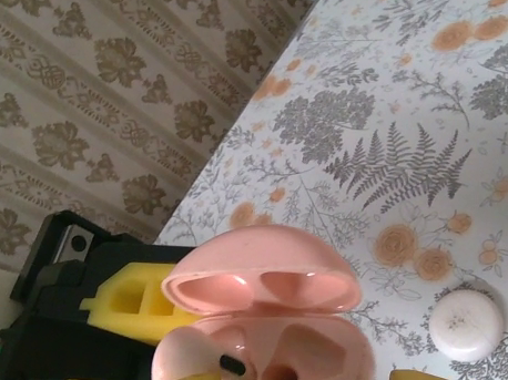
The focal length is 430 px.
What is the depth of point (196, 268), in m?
0.098
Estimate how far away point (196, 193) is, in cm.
61.6
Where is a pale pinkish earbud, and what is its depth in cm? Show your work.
Pixel: (184, 353)
Opposite edges: (154, 355), (245, 359)
Size in pixels = √((245 − 154)² + (359 − 355)²) = 91 px
Physical size ≈ 2.0 cm
Distance from the camera = focal length × physical size ÷ size in pixels = 430 × 2.0 ÷ 91 = 9.5 cm
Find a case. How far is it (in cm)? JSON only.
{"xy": [268, 287], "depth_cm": 9.8}
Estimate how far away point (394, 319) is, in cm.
34.6
